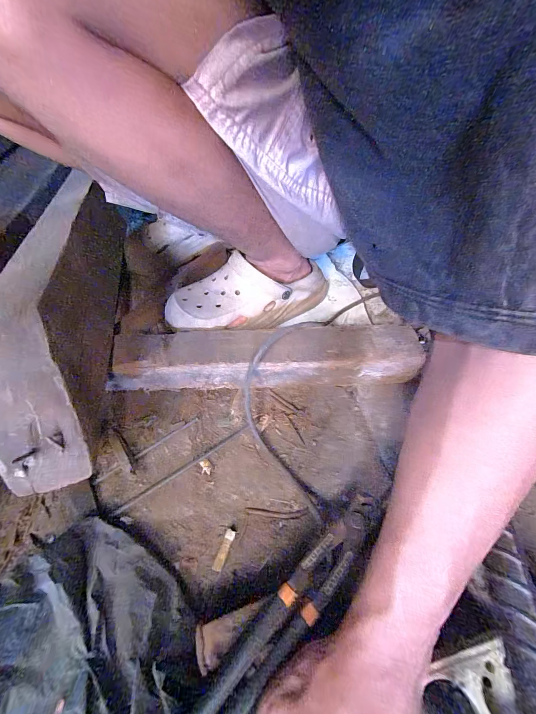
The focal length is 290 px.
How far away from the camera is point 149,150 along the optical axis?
195 mm

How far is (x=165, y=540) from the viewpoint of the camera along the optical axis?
30.8cm

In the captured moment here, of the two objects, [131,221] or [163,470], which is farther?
[131,221]

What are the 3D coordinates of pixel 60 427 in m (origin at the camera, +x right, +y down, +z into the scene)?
(-0.202, 0.069, 0.285)

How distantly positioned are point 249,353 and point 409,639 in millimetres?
299

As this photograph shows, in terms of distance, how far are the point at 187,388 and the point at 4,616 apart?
27.0 centimetres

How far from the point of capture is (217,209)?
262 millimetres

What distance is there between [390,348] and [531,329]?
0.878ft

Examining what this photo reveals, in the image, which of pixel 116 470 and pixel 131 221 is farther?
pixel 131 221

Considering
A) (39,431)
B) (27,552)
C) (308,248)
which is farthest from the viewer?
(308,248)

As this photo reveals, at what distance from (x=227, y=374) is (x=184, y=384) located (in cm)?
7.1

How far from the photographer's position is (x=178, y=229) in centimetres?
60.4

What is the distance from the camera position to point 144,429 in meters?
0.396

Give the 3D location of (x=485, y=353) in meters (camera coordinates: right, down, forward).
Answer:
(0.106, -0.002, 0.143)

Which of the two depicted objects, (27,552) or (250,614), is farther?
(27,552)

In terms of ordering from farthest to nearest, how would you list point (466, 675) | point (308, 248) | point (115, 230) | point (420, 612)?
point (115, 230)
point (308, 248)
point (466, 675)
point (420, 612)

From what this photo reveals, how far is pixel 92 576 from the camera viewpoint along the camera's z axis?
27.3 cm

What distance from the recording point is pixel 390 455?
33.9 cm

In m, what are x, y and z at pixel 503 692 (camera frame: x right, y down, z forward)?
(0.161, 0.229, 0.201)

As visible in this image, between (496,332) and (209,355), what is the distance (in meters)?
0.325

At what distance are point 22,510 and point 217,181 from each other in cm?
41.2

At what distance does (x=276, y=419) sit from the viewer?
0.387 meters

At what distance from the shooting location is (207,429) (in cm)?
39.0
